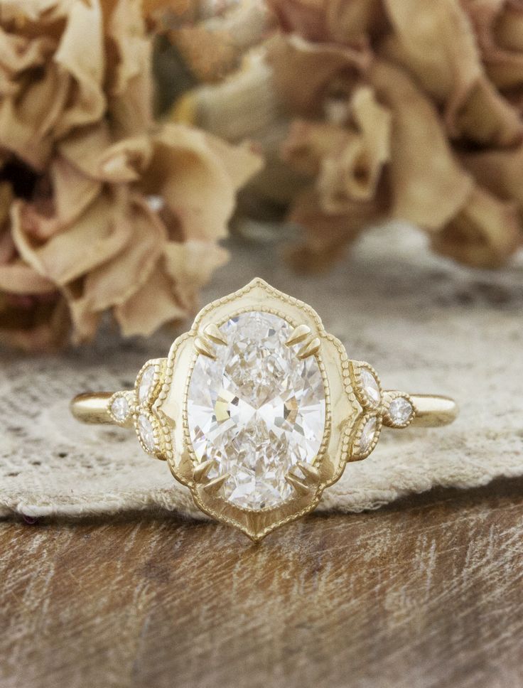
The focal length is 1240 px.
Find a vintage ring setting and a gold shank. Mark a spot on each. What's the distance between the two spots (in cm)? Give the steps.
Vintage ring setting: at (259, 409), depth ≈ 6.2 cm
Gold shank: at (423, 406), depth ≈ 6.7 cm
Difference across the image ≈ 0.9 cm
Depth difference = 6.7 − 6.2 = 0.5 cm
Total distance = √(difference across the image² + depth difference²) = √(0.9² + 0.5²) = 1.0 cm
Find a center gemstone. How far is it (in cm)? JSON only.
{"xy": [256, 410], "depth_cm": 6.2}
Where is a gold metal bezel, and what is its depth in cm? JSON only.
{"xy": [333, 411], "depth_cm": 6.3}
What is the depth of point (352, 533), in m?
0.061
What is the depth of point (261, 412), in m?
0.062
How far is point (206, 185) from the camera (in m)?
0.076
